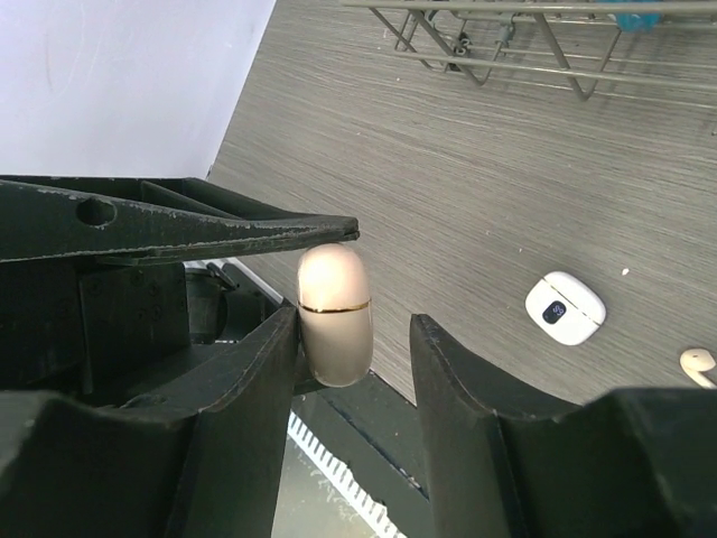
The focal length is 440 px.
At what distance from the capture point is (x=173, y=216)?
0.129 metres

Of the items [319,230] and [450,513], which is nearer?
[450,513]

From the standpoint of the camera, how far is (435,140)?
0.439 meters

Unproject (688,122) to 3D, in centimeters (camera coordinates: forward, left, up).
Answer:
(30.9, -23.4, 10.4)

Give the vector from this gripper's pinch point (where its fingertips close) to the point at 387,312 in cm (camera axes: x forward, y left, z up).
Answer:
(29.8, -3.0, -2.6)

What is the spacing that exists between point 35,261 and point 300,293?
0.080 meters

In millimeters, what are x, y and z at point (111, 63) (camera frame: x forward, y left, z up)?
(599, 344, 283)

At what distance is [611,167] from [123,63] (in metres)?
0.627

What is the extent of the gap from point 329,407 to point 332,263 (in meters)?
0.371

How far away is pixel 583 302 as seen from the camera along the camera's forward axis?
318 millimetres

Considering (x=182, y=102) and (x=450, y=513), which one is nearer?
(x=450, y=513)

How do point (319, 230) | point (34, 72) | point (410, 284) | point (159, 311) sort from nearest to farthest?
point (319, 230) < point (159, 311) < point (410, 284) < point (34, 72)

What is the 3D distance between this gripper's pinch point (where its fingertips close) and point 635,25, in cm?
24.7

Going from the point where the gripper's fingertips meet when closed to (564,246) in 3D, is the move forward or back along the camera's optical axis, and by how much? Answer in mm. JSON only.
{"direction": "forward", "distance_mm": 201}

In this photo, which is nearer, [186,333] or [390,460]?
[186,333]

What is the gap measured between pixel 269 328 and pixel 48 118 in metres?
0.639

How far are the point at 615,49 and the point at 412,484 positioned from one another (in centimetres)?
40.7

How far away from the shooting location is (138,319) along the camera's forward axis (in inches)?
6.50

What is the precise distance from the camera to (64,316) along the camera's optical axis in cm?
13.9

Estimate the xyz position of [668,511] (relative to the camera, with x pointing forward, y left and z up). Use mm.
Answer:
(29, -20, -16)

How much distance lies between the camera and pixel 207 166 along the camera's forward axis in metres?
0.761

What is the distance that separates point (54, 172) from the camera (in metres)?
0.609

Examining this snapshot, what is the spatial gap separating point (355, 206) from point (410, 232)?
82 mm

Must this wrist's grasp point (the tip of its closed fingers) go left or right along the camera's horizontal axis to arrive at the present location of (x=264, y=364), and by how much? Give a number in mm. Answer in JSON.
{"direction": "left", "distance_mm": 18}

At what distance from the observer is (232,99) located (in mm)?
706

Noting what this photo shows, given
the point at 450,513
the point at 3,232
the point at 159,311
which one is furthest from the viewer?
the point at 159,311

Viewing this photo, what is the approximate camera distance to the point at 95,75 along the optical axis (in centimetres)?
59.2
